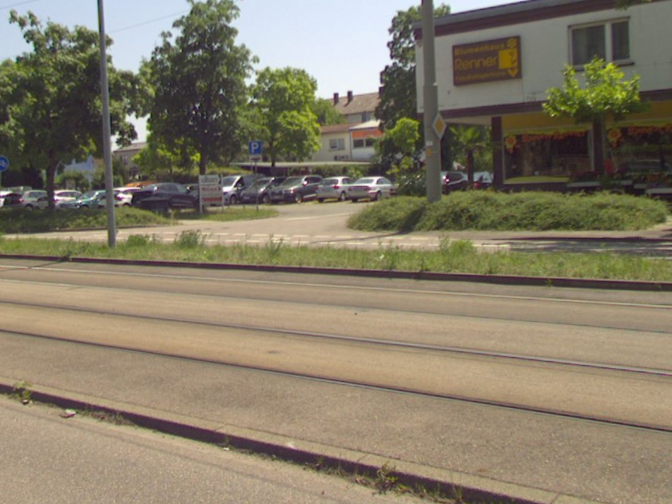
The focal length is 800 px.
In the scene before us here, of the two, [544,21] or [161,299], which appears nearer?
[161,299]

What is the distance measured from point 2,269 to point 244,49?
864 inches

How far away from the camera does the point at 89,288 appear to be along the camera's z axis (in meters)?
11.9

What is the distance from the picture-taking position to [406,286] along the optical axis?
1122 cm

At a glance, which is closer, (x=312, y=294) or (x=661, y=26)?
(x=312, y=294)

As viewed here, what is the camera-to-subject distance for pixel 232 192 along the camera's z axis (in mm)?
52137

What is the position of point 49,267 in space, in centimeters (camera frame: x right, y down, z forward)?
(-561, 34, 1507)

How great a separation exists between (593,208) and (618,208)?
25.3 inches

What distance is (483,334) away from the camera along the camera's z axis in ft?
25.8

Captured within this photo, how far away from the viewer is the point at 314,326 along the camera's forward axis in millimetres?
8419

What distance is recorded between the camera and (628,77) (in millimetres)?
26795

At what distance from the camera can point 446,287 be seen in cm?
1090

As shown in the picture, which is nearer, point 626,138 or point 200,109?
point 626,138

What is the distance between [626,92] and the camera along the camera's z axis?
82.9ft

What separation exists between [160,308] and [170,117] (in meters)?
25.7

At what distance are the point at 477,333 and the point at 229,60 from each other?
97.8ft

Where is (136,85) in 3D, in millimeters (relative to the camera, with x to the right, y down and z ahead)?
(-8076, -6572, 31200)

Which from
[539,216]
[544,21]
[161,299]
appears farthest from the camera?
[544,21]

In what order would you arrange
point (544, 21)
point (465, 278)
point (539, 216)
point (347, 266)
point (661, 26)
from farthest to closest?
point (544, 21) > point (661, 26) > point (539, 216) > point (347, 266) > point (465, 278)

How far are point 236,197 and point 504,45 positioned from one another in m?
27.1

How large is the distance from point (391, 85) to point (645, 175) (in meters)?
31.0

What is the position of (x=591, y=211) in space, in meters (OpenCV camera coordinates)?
(6.00, -1.00, 20.49)

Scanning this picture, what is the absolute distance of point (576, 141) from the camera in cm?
3508
